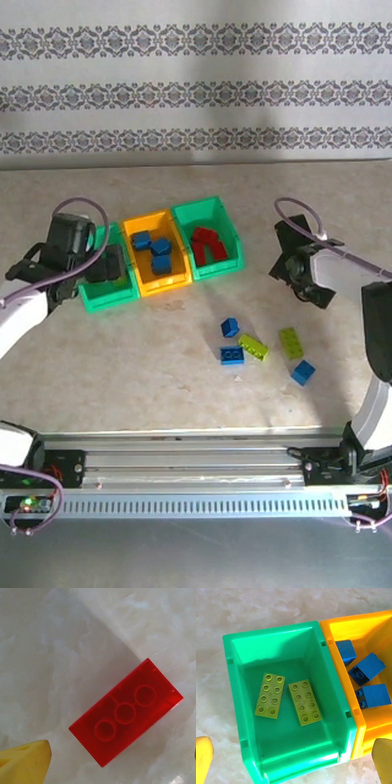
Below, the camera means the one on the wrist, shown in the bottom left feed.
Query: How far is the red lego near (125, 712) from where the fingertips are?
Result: 2.1 cm
